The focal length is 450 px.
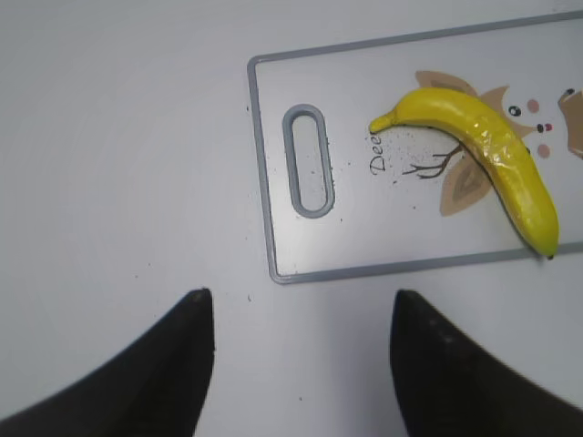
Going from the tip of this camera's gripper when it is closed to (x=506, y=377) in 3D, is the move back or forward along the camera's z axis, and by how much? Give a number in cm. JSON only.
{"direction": "back", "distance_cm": 4.1}

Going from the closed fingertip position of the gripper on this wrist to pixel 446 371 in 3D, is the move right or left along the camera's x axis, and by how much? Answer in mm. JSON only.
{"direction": "right", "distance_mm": 26}

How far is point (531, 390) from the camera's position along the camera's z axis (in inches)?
2.98

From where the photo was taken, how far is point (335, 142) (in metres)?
0.42

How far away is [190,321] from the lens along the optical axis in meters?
0.10

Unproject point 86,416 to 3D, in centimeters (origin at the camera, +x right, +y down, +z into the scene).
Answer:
(-2.9, 3.0, 6.4)

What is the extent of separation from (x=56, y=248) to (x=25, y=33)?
223mm

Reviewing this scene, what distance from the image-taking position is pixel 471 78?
1.364 feet

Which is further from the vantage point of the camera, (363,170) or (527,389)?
(363,170)

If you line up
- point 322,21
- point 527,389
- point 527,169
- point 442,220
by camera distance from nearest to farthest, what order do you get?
point 527,389 < point 527,169 < point 442,220 < point 322,21

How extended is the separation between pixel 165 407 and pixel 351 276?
0.33 m

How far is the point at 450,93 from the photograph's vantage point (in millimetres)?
384

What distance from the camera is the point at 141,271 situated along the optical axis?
0.42 meters

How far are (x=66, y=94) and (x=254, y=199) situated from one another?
0.22 meters

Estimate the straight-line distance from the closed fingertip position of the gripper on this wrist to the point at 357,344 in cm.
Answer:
29.4

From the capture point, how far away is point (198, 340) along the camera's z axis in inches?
4.02

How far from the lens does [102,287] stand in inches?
16.44

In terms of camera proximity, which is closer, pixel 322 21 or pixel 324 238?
pixel 324 238

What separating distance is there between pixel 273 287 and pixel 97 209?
7.25 inches

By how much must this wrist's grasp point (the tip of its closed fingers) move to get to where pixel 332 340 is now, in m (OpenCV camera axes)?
(0.031, 0.088, 0.277)

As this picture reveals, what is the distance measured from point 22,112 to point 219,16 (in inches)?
8.53

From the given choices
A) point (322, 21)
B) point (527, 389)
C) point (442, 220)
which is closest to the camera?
point (527, 389)

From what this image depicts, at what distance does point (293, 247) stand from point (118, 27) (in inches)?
11.10

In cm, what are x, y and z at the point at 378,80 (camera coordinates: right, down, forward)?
(7.9, -11.7, 42.2)

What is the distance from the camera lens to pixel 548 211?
363 millimetres

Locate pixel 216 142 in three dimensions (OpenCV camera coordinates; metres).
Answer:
(-0.075, -0.060, 0.429)
